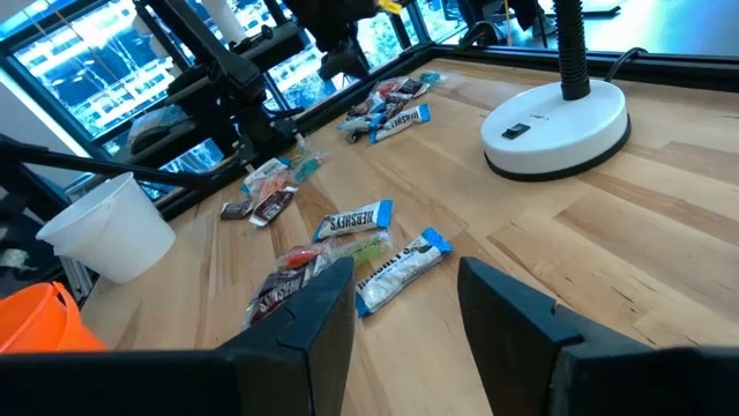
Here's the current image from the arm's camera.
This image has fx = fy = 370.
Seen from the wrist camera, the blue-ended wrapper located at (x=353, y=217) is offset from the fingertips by 3.3 centimeters left.
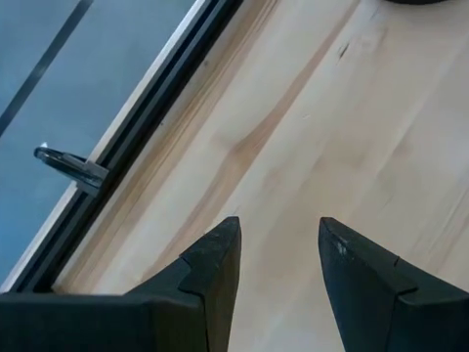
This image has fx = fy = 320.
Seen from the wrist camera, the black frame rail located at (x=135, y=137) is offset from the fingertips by 11.5 centimeters left.
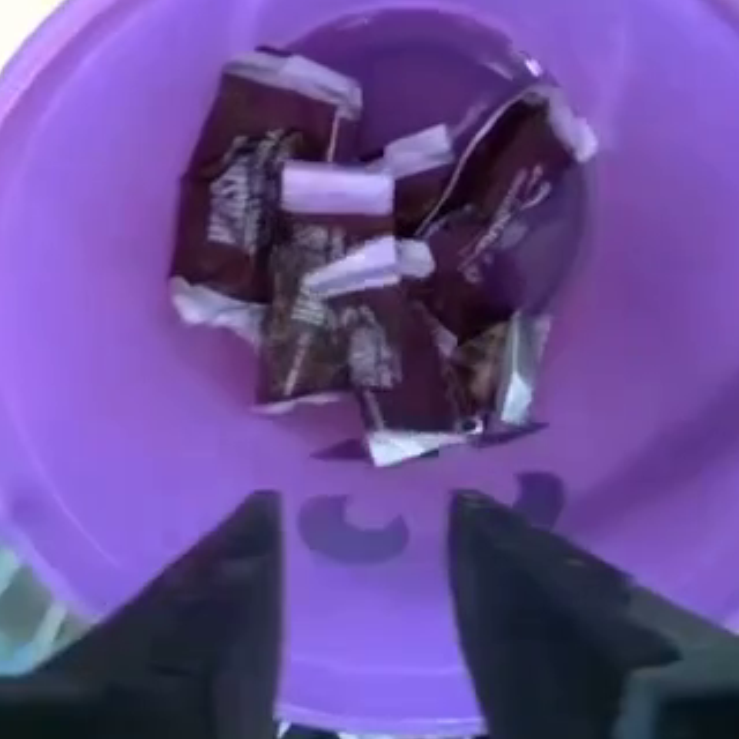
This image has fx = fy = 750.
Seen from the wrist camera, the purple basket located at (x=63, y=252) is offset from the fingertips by 5.7 centimeters left.
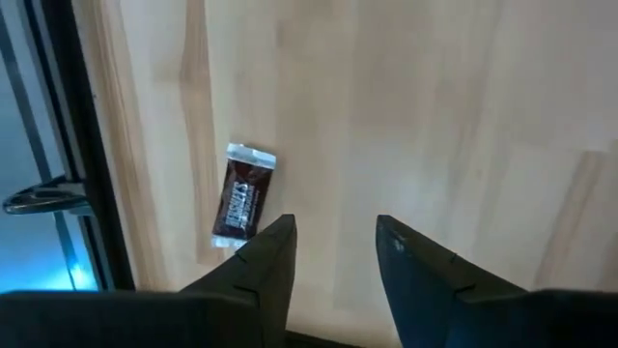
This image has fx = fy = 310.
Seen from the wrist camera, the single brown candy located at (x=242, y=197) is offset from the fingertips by 5.6 centimeters left.
